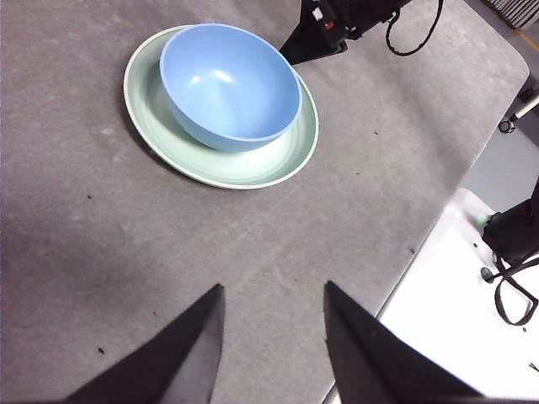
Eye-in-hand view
Operator: remaining TCP advance to the blue bowl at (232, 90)? Use mm.
Robot: 337 mm.
Operator: In order to align with the plate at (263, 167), should the arm translate left or right?
Robot: Left.
Operator: Compute the distance along the gripper's forward axis from the finger tips to the plate. Use mm.
Robot: 276 mm.
